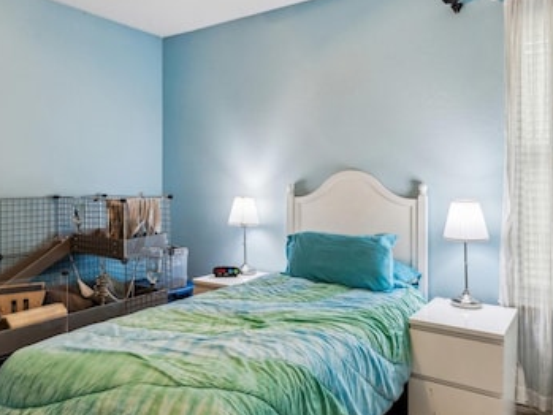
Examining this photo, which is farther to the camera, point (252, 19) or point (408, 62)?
point (252, 19)

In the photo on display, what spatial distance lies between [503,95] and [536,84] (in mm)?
205

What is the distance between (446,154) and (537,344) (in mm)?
1218

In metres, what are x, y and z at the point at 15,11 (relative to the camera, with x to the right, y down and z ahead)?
(-1.88, -1.41, 3.29)

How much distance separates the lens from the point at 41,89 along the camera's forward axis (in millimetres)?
3494

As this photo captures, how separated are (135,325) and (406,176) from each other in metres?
2.01

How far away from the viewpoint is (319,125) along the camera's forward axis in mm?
3604

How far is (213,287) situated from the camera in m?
3.49

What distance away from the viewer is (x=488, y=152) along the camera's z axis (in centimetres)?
291

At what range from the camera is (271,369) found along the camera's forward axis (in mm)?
1704

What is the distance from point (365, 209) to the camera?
10.9ft

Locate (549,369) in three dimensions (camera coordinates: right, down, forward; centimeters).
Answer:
(150, 89, 269)

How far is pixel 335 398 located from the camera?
1.86m

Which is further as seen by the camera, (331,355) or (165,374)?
(331,355)

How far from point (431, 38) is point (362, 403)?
2.30 meters

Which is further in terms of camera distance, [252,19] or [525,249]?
[252,19]

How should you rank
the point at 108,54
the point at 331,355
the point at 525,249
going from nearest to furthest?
the point at 331,355
the point at 525,249
the point at 108,54

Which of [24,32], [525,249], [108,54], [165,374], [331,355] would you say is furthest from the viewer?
[108,54]

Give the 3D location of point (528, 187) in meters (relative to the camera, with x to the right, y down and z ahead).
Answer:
(1.43, -0.12, 2.70)

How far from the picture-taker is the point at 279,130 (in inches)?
150

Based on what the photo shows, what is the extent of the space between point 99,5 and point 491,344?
3.57 meters

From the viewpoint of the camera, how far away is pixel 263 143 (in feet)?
12.8

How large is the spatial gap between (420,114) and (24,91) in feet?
9.29
